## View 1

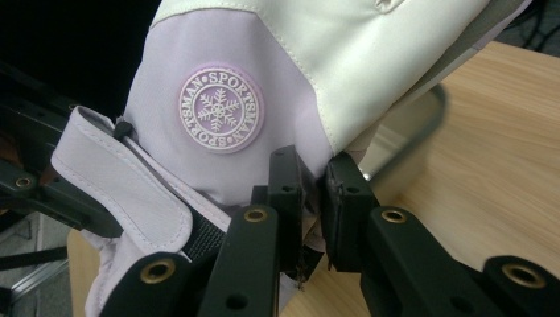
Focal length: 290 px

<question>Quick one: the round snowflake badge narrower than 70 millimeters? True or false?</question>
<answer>true</answer>
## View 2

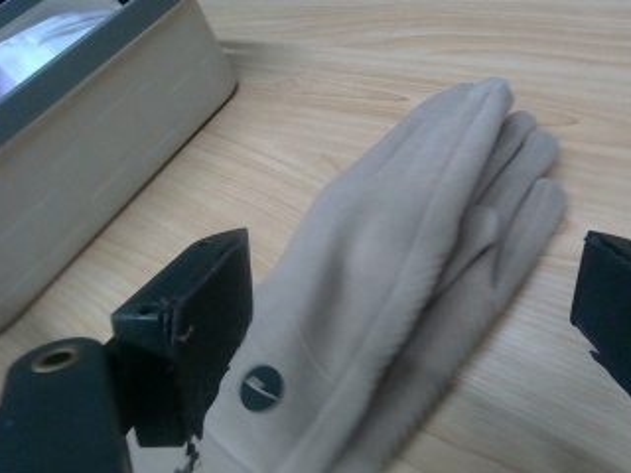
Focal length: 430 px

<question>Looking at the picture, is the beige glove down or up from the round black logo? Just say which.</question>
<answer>up</answer>
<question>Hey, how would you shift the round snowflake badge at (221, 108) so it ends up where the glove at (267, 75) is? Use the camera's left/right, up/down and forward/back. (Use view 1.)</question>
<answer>right by 15 millimeters, up by 11 millimeters and back by 1 millimeter</answer>
